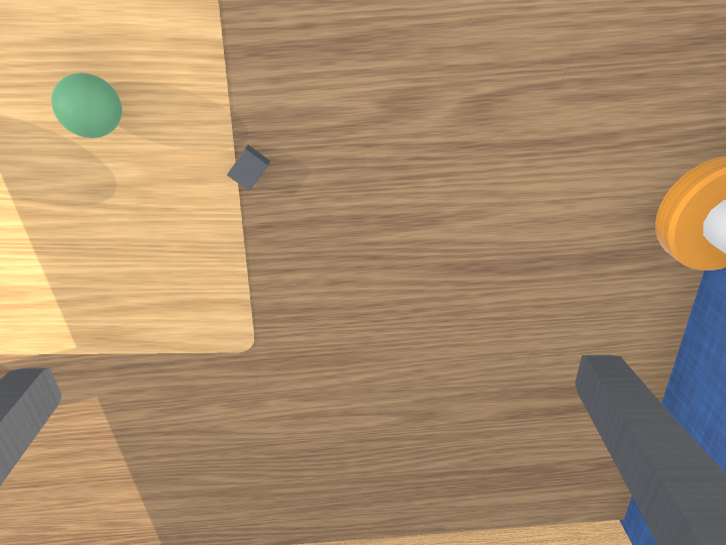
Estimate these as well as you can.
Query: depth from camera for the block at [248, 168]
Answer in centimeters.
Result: 35.1 centimeters
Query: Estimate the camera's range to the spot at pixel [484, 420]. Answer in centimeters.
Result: 50.3 centimeters
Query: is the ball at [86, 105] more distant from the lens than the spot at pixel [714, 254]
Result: no
